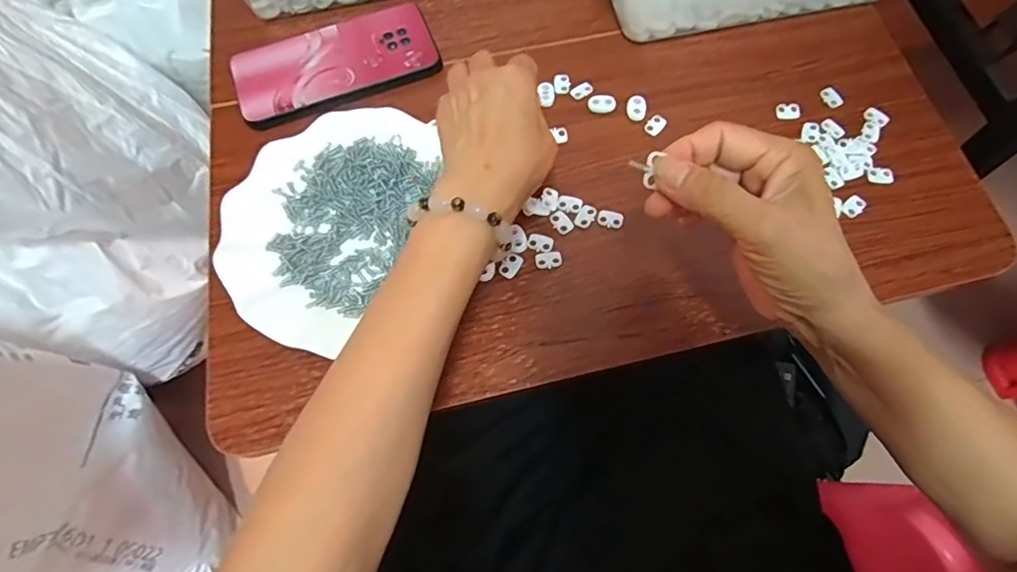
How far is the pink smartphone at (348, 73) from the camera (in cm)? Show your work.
Opposite edges: (236, 96), (430, 33)
Physical size parallel to the image plane ≈ 17.1 cm
Apparent size = √((430 − 236)² + (96 − 33)²) = 204 px
Focal length ≈ 530 px
Distance = focal length × physical size / apparent size = 530 × 17.1 / 204 = 44.4 cm
